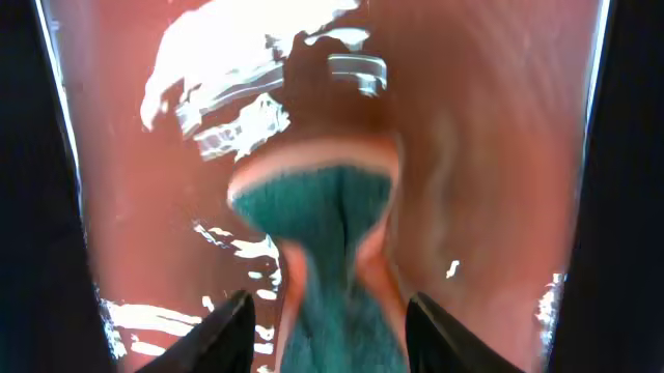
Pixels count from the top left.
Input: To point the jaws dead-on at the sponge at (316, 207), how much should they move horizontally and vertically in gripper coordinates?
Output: 0.1 inches to the left / 1.1 inches up
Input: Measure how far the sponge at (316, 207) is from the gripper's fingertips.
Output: 1.2 inches
